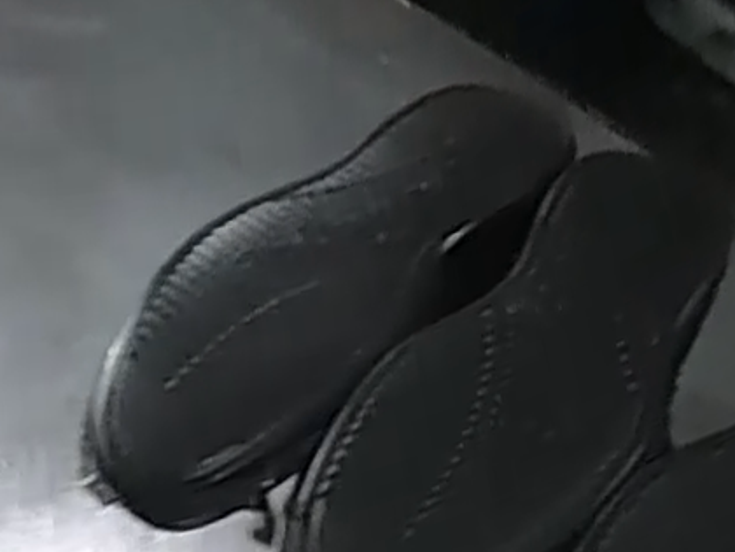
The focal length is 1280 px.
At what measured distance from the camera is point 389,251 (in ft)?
1.876

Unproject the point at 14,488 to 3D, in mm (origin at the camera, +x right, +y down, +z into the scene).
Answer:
(-183, 110, 679)

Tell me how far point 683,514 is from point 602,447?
41 mm

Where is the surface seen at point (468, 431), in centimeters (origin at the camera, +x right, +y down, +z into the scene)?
(3.9, 6.0, 49.3)

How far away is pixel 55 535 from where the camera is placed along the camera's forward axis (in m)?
0.660

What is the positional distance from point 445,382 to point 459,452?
36mm

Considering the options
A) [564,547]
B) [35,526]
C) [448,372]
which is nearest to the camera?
[564,547]

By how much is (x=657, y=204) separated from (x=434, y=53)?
0.497 m

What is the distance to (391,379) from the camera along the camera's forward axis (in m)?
0.515

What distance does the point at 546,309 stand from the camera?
54.6 centimetres

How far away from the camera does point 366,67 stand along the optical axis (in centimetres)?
107.5

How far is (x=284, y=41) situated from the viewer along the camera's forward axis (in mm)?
1112

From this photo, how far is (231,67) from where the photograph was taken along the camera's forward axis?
1105 millimetres

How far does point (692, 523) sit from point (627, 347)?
90 millimetres

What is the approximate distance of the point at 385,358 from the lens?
522mm

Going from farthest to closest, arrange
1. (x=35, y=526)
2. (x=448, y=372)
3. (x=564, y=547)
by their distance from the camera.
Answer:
(x=35, y=526) → (x=448, y=372) → (x=564, y=547)

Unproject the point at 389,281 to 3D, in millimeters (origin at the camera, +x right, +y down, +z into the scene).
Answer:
(10, 2, 559)

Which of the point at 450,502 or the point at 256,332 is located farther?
the point at 256,332

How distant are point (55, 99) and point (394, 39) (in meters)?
0.284

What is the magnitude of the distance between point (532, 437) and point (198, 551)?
0.758 feet

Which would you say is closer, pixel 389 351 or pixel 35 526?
pixel 389 351

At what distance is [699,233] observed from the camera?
1.902 feet
